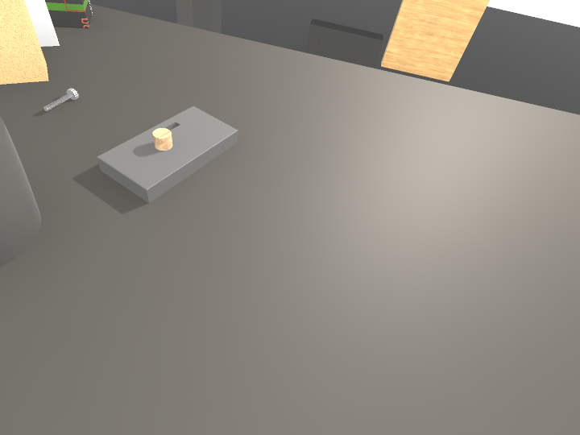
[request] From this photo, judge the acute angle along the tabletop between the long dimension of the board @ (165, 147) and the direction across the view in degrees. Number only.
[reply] 56
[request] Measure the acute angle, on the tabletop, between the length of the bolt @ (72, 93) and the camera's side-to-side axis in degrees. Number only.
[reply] 68
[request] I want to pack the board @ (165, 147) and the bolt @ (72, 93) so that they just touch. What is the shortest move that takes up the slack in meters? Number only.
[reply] 0.085
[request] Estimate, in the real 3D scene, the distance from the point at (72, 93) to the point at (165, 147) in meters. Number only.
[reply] 0.119
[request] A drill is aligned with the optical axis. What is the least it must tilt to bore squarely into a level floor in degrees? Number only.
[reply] 43
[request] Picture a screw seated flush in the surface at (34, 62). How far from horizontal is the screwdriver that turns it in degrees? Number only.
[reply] 0
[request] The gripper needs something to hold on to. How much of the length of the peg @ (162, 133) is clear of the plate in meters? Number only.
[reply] 0.011
